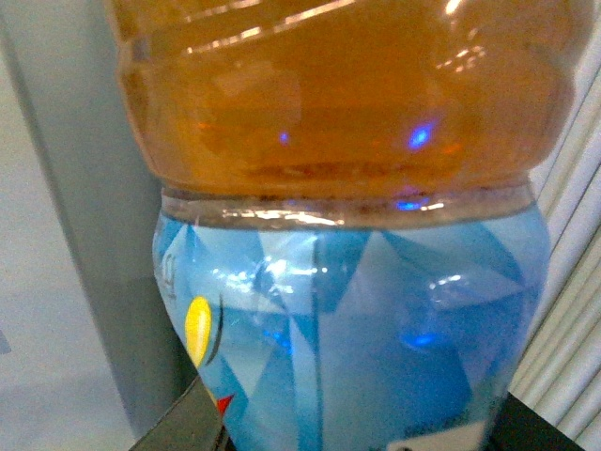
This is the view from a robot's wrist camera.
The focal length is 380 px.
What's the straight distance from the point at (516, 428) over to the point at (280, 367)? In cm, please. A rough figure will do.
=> 4 cm
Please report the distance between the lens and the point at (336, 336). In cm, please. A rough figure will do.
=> 7 cm
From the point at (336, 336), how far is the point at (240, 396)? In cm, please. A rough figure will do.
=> 2 cm
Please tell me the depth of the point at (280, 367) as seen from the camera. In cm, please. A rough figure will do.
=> 7 cm
